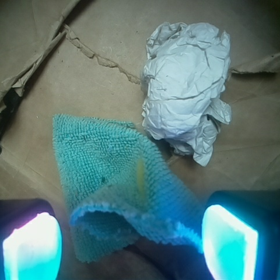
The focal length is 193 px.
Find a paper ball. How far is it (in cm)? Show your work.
Location: (187, 82)
Edges: (146, 94), (221, 93)
Apparent size = sqrt((221 - 146)^2 + (94 - 93)^2) = 75 px
Physical size ≈ 2.8 cm
Depth = focal length * physical size / apparent size = 193 * 2.8 / 75 = 7.2 cm
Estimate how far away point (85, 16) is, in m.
0.121
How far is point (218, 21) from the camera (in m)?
0.108
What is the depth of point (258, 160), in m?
0.111
